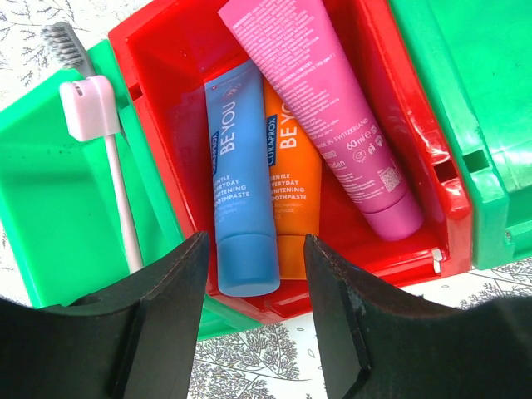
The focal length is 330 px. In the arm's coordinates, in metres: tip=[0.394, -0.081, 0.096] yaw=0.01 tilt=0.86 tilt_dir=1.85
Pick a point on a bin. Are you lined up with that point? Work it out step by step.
Bin: at (172, 46)
Where the gripper would land if lowered straight down: (256, 241)
Offset right in the picture ≈ -0.053 m
Offset up in the picture ≈ 0.100 m
Picture right, in the arm's axes = (cos(yaw), sin(yaw)) = (cos(0.01), sin(0.01)) = (1.000, 0.010)
Picture up, in the arm's axes = (-sin(yaw), cos(yaw)) = (-0.010, 1.000)
Move = offset right × picture right + offset up × picture up = -0.053 × (1.000, 0.010) + 0.100 × (-0.010, 1.000) = (-0.054, 0.099) m
New position = tip + move = (0.394, -0.081) + (-0.054, 0.099) = (0.340, 0.018) m
Length of the move = √((-0.054)² + 0.099²) = 0.113 m
Lined up (within 0.02 m)? 0.113 ≥ 0.02, so no
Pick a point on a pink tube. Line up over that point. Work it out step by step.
Pink tube: at (288, 37)
Where the gripper would land if lowered straight down: (256, 241)
Offset right in the picture ≈ 0.013 m
Offset up in the picture ≈ 0.093 m
Picture right, in the arm's axes = (cos(yaw), sin(yaw)) = (cos(0.01), sin(0.01)) = (1.000, 0.010)
Picture up, in the arm's axes = (-sin(yaw), cos(yaw)) = (-0.010, 1.000)
Move = offset right × picture right + offset up × picture up = 0.013 × (1.000, 0.010) + 0.093 × (-0.010, 1.000) = (0.012, 0.093) m
New position = tip + move = (0.394, -0.081) + (0.012, 0.093) = (0.406, 0.012) m
Length of the move = √(0.012² + 0.093²) = 0.094 m
Lined up before the move (within 0.02 m)? 0.094 ≥ 0.02, so no
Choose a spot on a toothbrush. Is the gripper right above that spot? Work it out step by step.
Toothbrush: at (63, 43)
Where the gripper would land if lowered straight down: (256, 241)
Offset right in the picture ≈ -0.090 m
Offset up in the picture ≈ 0.092 m
Picture right, in the arm's axes = (cos(yaw), sin(yaw)) = (cos(0.01), sin(0.01)) = (1.000, 0.010)
Picture up, in the arm's axes = (-sin(yaw), cos(yaw)) = (-0.010, 1.000)
Move = offset right × picture right + offset up × picture up = -0.090 × (1.000, 0.010) + 0.092 × (-0.010, 1.000) = (-0.091, 0.091) m
New position = tip + move = (0.394, -0.081) + (-0.091, 0.091) = (0.303, 0.010) m
Length of the move = √((-0.091)² + 0.091²) = 0.129 m
Lined up (within 0.02 m)? 0.129 ≥ 0.02, so no
